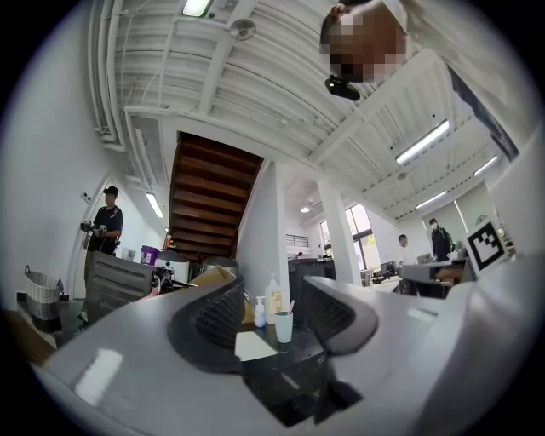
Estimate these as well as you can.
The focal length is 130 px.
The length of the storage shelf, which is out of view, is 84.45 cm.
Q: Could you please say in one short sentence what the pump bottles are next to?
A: The pump bottles are next to a light-coloured cup.
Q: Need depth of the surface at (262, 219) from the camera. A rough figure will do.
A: 1.7 m
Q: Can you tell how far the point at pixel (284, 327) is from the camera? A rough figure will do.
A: 0.4 m
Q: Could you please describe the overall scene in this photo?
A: This is a fisheye view of a bright indoor workspace with white walls, a white beamed ceiling and a brown wooden staircase seen from below. Several people are standing around the room, including one leaning in close at the top right whose face is pixelated. In the foreground, dark gripper fingers frame a couple of pump bottles and a light-coloured cup.
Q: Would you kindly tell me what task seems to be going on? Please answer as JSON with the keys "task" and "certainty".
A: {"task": "using a gripper near a cup and pump bottles on a table, possibly to pick up or move one of them", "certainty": "low"}
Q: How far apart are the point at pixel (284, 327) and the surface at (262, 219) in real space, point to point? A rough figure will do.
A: 1.4 m
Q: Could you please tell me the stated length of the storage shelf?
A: 84.45 cm
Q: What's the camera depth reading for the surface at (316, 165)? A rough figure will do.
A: 1.8 m
